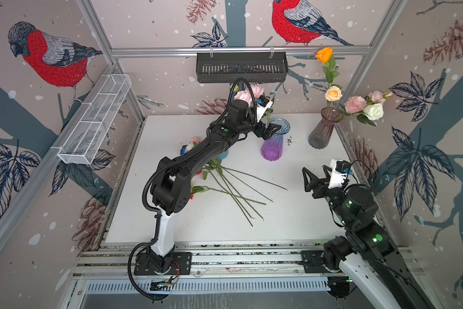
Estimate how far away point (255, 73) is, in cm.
108.7
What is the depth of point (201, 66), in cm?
97.0
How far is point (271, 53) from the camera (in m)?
0.95
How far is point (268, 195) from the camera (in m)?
0.92
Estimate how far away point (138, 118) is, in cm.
126.5
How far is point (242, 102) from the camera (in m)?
0.70
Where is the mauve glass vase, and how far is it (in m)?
(319, 138), 1.062 m
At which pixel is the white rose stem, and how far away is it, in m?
(372, 112), 0.668 m
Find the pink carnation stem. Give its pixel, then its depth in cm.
(356, 104), 82.9 cm
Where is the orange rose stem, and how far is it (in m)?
(324, 54), 0.905 m
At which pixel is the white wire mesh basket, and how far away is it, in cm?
(109, 92), 91.9 cm
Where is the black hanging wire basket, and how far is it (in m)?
(224, 69), 1.097 m
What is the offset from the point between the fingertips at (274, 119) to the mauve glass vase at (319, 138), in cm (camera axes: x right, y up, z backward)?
28.5, -8.1, -23.0
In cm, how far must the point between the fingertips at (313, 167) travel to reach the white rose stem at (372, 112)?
25.8
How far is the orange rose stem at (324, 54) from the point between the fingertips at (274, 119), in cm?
38.4
